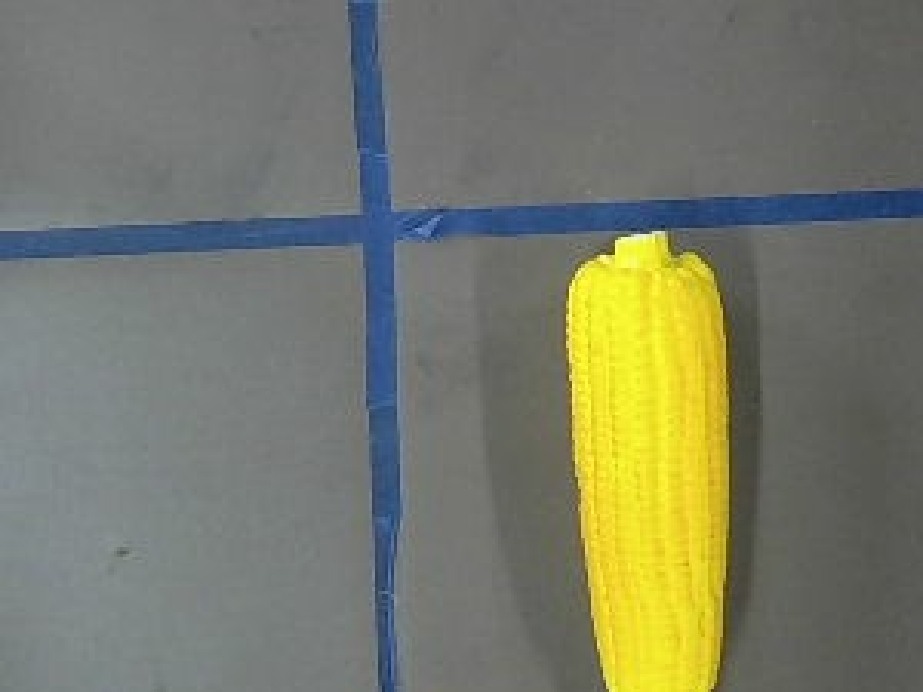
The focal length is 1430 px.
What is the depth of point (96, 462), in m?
0.49
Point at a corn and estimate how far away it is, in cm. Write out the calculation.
Location: (644, 312)
Opposite edges: (584, 513), (728, 504)
Apparent size = sqrt((728 - 584)^2 + (513 - 504)^2) = 144 px
Physical size: about 4.7 cm
Distance = focal length * physical size / apparent size = 1430 * 4.7 / 144 = 46.7 cm
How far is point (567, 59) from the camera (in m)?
0.48
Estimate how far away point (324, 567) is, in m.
0.50
